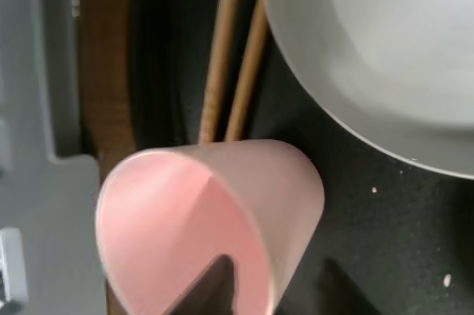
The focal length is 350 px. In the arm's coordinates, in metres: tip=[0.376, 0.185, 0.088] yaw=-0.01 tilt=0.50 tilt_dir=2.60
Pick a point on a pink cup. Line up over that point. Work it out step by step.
Pink cup: at (214, 211)
Going straight down, the gripper lands at: (298, 244)
Error right in the picture ~ -0.056 m
Error up in the picture ~ -0.010 m, ignoring height (the point only appears above the landing spot because of the viewpoint)
Picture right, in the arm's axes = (cos(yaw), sin(yaw)) = (cos(-0.01), sin(-0.01)) = (1.000, -0.010)
Picture up, in the arm's axes = (-sin(yaw), cos(yaw)) = (0.010, 1.000)
Move = error right * picture right + error up * picture up = -0.056 * (1.000, -0.010) + (-0.010) * (0.010, 1.000) = (-0.056, -0.009) m
Target = tip + move = (0.376, 0.185) + (-0.056, -0.009) = (0.320, 0.176) m
Length of the move = sqrt((-0.056)**2 + (-0.009)**2) = 0.057 m
Lined up to begin with (within 0.02 m)? 0.057 >= 0.02, so no
